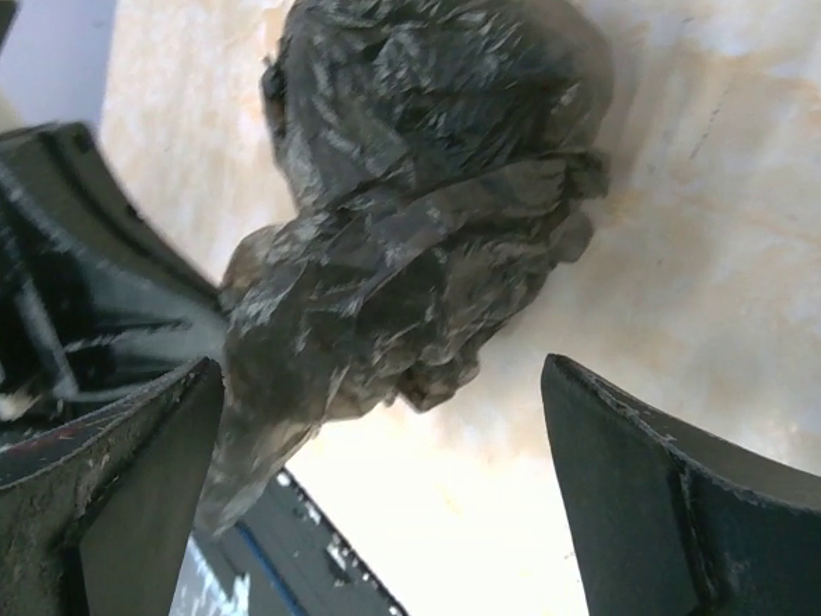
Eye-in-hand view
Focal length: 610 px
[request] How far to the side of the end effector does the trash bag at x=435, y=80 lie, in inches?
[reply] 0.5 in right
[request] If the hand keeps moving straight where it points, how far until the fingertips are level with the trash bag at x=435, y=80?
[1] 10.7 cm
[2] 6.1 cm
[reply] [2] 6.1 cm
